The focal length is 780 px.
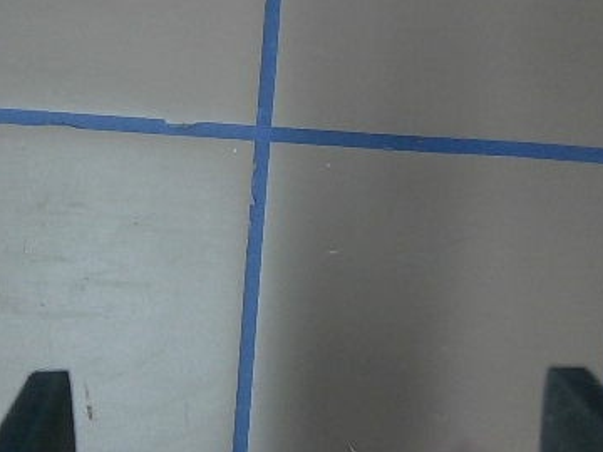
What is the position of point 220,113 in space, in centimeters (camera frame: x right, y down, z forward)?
(-5.2, -7.2, 49.7)

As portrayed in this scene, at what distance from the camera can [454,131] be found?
503 mm

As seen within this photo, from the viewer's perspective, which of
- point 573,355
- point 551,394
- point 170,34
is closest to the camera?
point 551,394

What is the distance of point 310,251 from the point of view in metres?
0.510

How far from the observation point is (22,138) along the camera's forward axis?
1.624ft

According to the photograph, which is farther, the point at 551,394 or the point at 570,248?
the point at 570,248

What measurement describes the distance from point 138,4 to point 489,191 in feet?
0.832

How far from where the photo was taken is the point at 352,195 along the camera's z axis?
506 millimetres

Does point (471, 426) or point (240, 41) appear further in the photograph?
point (471, 426)

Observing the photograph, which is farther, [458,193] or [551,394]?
[458,193]

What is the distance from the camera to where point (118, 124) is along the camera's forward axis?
19.52 inches

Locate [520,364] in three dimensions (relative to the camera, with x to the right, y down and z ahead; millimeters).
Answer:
(141, 89, 523)

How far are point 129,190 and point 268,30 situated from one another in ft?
0.444

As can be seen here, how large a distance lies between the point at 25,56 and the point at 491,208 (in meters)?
0.314

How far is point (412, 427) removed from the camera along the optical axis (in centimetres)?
52.7

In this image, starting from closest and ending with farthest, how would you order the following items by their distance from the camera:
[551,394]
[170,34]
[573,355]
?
1. [551,394]
2. [170,34]
3. [573,355]

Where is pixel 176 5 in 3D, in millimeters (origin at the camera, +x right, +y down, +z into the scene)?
(-79, -139, 487)

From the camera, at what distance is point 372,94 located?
49.8cm

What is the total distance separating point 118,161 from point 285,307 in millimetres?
144

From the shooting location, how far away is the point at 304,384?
1.710 feet

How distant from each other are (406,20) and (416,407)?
0.250 meters

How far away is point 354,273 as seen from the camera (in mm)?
513

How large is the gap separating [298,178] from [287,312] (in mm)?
88
